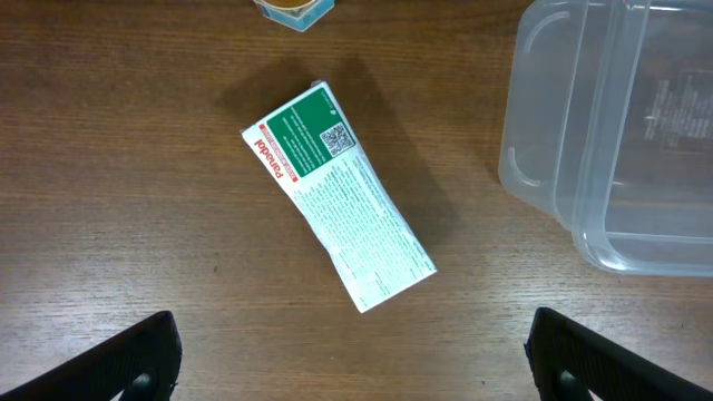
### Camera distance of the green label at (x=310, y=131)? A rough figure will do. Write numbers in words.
seven inches

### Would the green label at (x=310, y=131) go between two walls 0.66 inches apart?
no

